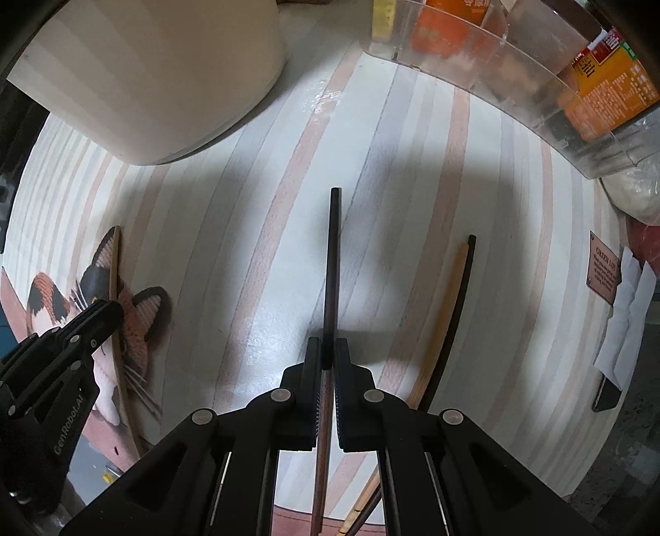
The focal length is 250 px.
Depth to the dark chopstick near column 333, row 264, please. In m, please. A rough figure will do. Tell me briefly. (Use "missing" if it's out of view.)

Looks like 0.12 m.

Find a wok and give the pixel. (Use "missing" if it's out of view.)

missing

Pick the nearer of the spot at pixel column 225, row 93 and the spot at pixel column 254, row 107. Answer in a sentence.

It looks like the spot at pixel column 225, row 93 is nearer.

